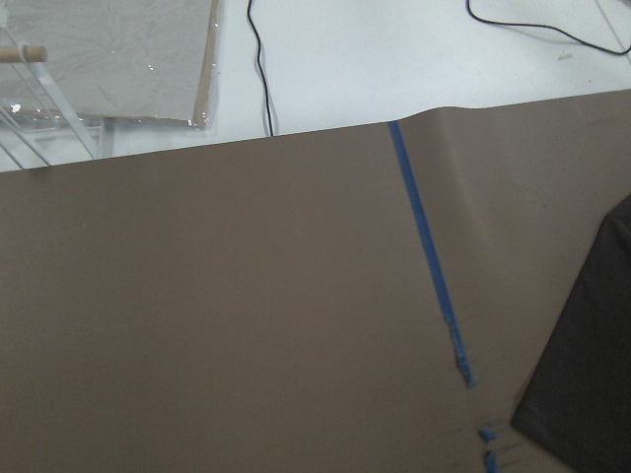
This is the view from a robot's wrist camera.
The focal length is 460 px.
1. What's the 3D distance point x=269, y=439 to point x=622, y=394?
28.6 centimeters
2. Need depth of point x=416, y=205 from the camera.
42.5 centimeters
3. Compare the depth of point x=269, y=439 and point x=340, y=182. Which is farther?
point x=340, y=182
